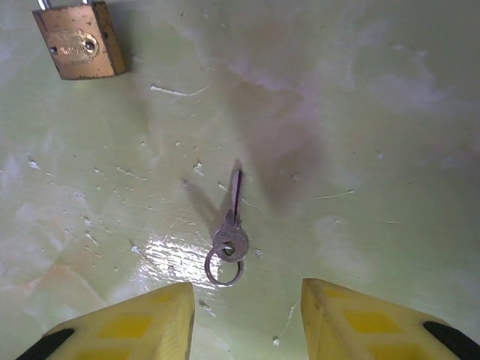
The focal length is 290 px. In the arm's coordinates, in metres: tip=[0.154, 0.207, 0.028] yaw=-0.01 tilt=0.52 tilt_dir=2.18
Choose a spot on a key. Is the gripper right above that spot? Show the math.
Key: at (230, 234)
Going straight down, the gripper lands at: (262, 276)
Offset right in the picture ≈ -0.011 m
Offset up in the picture ≈ 0.017 m
Picture right, in the arm's axes = (cos(yaw), sin(yaw)) = (cos(-0.01), sin(-0.01)) = (1.000, -0.010)
Picture up, in the arm's axes = (-sin(yaw), cos(yaw)) = (0.010, 1.000)
Move = offset right * picture right + offset up * picture up = -0.011 * (1.000, -0.010) + 0.017 * (0.010, 1.000) = (-0.011, 0.017) m
Target = tip + move = (0.154, 0.207) + (-0.011, 0.017) = (0.143, 0.224) m
Distance to move = sqrt((-0.011)^2 + 0.017^2) = 0.02025 m
Lined up (within 0.02 m)? 0.02025 >= 0.02, so no
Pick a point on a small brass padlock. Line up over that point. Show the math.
Small brass padlock: at (77, 31)
Going straight down, the gripper lands at: (262, 276)
Offset right in the picture ≈ -0.062 m
Offset up in the picture ≈ 0.092 m
Picture right, in the arm's axes = (cos(yaw), sin(yaw)) = (cos(-0.01), sin(-0.01)) = (1.000, -0.010)
Picture up, in the arm's axes = (-sin(yaw), cos(yaw)) = (0.010, 1.000)
Move = offset right * picture right + offset up * picture up = -0.062 * (1.000, -0.010) + 0.092 * (0.010, 1.000) = (-0.061, 0.093) m
Target = tip + move = (0.154, 0.207) + (-0.061, 0.093) = (0.093, 0.300) m
Distance to move = sqrt((-0.061)^2 + 0.093^2) = 0.111 m
Lined up to begin with (within 0.02 m)? 0.111 >= 0.02, so no
